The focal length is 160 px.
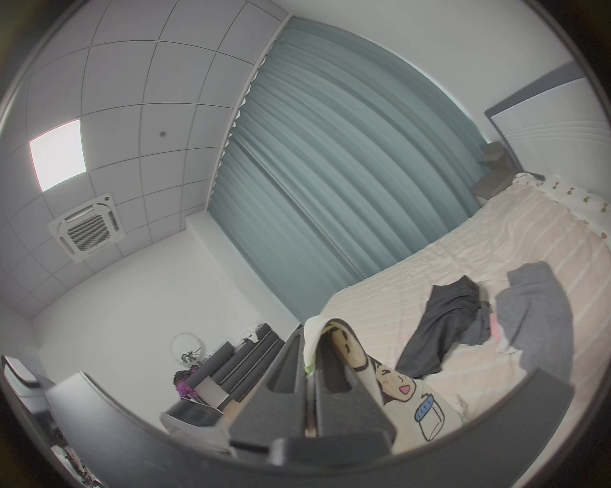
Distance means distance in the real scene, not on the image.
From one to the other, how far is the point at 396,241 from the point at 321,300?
4.390ft

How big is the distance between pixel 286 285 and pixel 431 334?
7.505 ft

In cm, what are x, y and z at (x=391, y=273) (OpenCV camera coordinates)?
(66.4, 22.9, 117.0)

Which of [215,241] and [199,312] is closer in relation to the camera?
[199,312]

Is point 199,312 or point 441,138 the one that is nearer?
point 441,138

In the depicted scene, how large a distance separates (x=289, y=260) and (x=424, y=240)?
5.410ft

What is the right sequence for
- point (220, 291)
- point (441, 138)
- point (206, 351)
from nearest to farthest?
point (441, 138), point (206, 351), point (220, 291)

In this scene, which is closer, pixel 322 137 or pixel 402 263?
pixel 402 263

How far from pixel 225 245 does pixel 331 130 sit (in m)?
2.528

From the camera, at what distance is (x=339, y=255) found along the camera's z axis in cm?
181.0

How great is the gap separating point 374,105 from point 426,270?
1.318 m

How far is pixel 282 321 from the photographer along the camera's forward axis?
8.810 feet

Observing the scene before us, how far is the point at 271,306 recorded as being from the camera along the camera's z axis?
107.54 inches

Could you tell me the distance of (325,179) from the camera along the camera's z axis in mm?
1543

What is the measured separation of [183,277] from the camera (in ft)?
7.993

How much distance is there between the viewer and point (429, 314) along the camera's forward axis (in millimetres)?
466

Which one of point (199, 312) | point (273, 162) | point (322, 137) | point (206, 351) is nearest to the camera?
point (322, 137)

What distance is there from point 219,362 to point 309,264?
1887 mm

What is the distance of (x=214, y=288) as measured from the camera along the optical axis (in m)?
2.636

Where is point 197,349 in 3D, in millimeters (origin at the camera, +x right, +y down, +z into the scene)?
(-1666, 1622, 1986)

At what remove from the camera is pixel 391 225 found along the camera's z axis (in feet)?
4.575

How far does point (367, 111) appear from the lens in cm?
108.8

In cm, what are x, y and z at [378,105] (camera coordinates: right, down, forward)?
(59.3, -112.9, 102.1)
